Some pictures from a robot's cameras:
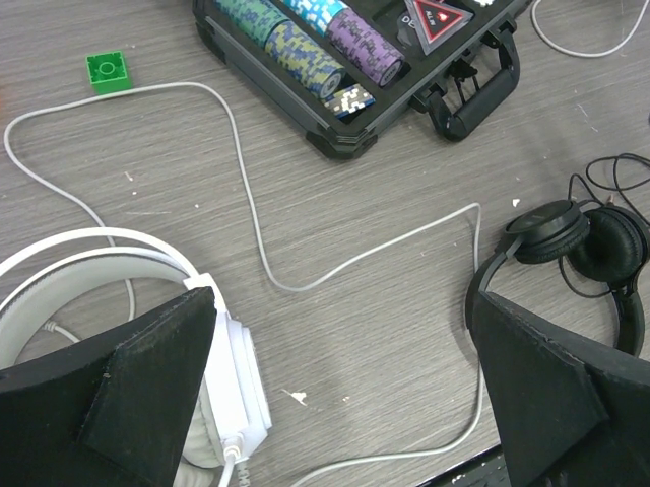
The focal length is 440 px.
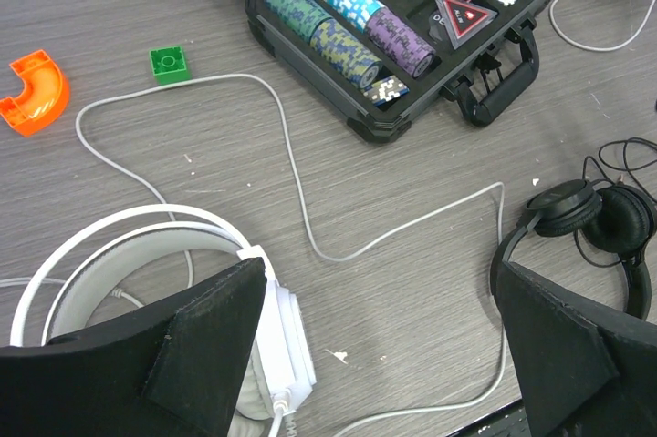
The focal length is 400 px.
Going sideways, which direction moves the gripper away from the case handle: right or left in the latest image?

left

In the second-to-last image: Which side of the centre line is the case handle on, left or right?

right

